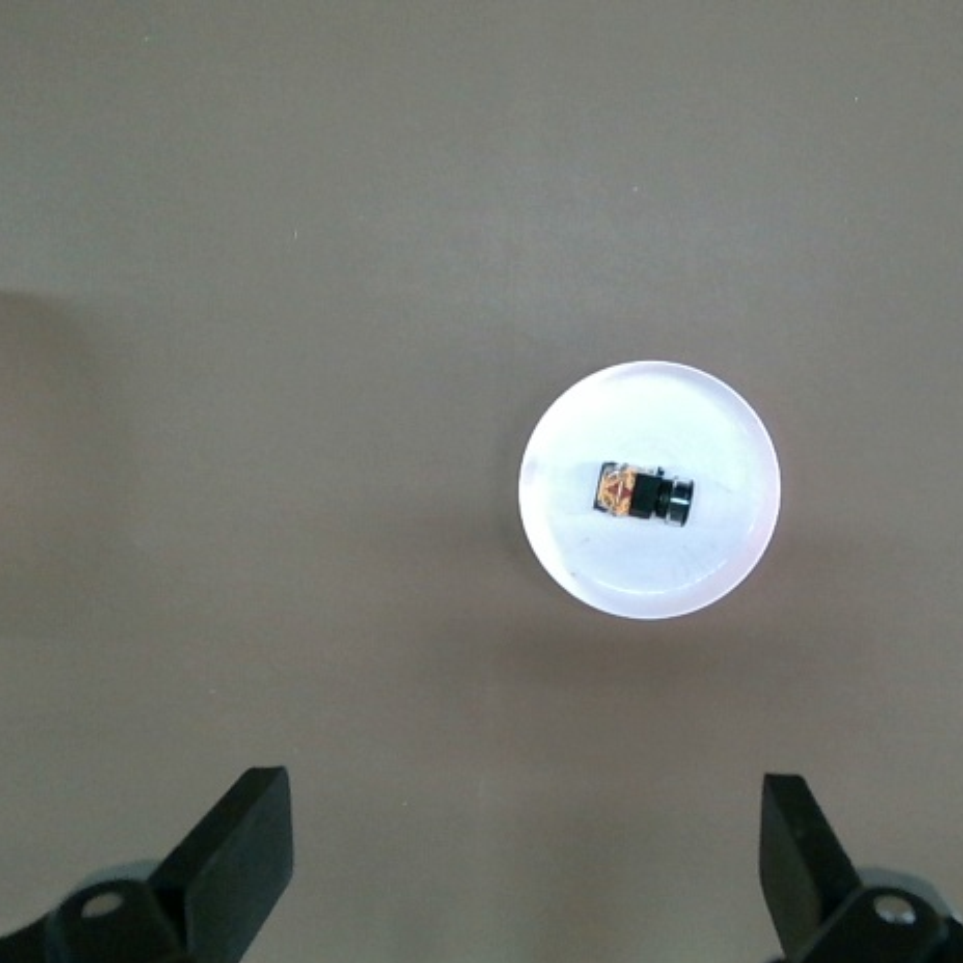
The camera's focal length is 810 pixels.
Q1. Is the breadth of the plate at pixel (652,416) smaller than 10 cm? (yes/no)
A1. No

